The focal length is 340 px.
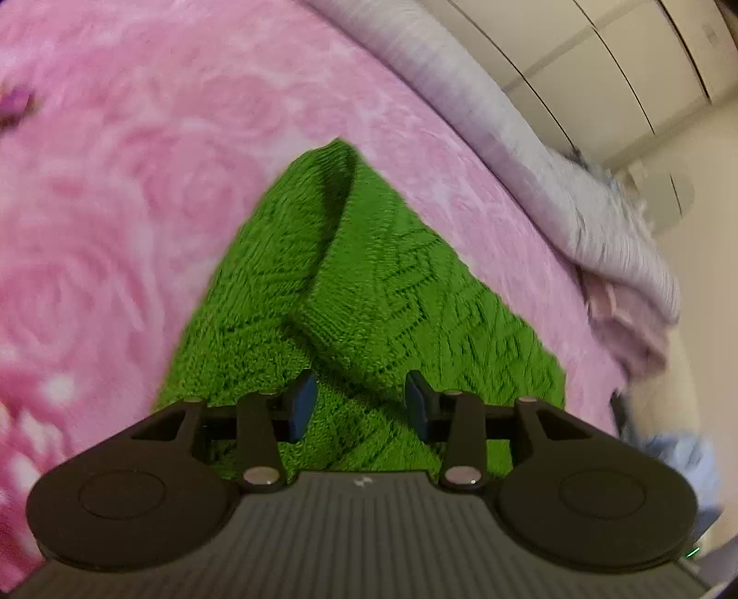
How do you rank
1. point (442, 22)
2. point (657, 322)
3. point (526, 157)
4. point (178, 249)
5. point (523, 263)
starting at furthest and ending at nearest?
point (442, 22) > point (657, 322) > point (526, 157) > point (523, 263) > point (178, 249)

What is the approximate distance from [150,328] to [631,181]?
230.1 cm

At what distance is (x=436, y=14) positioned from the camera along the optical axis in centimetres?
138.8

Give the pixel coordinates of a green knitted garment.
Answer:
[369, 295]

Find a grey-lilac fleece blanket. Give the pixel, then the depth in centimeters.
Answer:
(531, 161), 66.0 centimeters

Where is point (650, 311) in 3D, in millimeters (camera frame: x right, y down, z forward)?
(891, 53, 797)

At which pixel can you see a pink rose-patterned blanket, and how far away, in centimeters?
(139, 194), 15.4 centimeters

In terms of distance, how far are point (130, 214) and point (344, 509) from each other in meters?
0.17

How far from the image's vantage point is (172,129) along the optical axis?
187mm

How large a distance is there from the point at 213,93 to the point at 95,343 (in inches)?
8.77

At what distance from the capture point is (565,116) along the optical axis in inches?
63.36

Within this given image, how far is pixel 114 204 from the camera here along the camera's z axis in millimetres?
141

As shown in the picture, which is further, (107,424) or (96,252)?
(96,252)

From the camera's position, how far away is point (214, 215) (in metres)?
0.19

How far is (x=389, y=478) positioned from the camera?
60 mm

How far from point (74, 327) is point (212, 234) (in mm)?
95

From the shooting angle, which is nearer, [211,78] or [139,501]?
[139,501]

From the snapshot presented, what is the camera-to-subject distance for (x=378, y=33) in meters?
0.51

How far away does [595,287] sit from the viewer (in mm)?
828

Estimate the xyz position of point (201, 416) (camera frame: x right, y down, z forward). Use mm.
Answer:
(-44, 33, 82)
